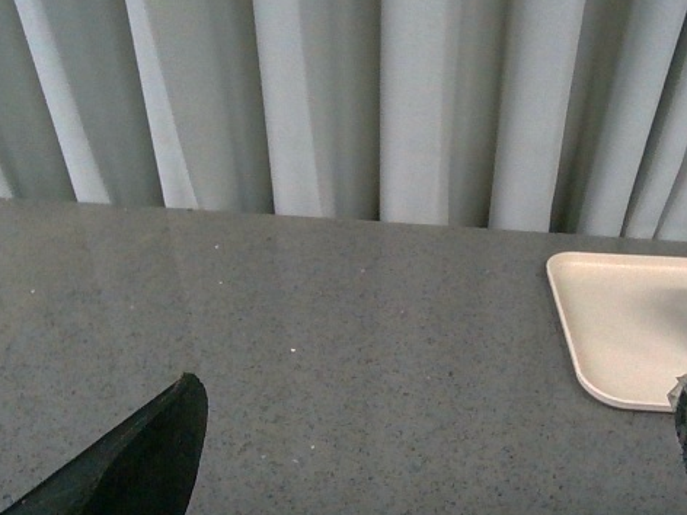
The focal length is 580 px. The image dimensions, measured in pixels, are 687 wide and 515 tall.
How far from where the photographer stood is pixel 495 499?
1.138 ft

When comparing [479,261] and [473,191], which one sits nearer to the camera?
[479,261]

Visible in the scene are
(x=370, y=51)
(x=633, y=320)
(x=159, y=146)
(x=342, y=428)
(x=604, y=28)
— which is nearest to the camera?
(x=342, y=428)

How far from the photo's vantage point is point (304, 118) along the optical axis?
2.075 ft

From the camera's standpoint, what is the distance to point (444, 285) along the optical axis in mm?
564

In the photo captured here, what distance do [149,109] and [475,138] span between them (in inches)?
14.25

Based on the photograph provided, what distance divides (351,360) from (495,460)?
0.468 feet

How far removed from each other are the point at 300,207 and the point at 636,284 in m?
0.383

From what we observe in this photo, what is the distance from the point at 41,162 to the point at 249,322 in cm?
42.6

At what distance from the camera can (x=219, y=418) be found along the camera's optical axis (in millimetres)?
416

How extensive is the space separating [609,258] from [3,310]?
0.587 metres

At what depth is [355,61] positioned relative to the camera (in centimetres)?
63.3

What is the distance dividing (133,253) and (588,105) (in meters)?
0.513

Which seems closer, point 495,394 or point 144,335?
point 495,394

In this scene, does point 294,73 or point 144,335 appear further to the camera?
point 294,73

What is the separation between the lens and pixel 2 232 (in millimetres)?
686

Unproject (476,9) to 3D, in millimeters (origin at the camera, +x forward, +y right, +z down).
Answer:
(577, 133, -248)

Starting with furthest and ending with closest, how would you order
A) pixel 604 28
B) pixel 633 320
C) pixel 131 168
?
pixel 131 168 → pixel 604 28 → pixel 633 320

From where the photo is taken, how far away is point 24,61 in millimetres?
681

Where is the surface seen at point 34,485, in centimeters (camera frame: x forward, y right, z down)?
(37.1, -19.3, 14.3)

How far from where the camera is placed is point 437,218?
2.240ft

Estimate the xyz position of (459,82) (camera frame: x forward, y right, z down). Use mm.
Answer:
(609, 122, -184)

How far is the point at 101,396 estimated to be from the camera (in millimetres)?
440
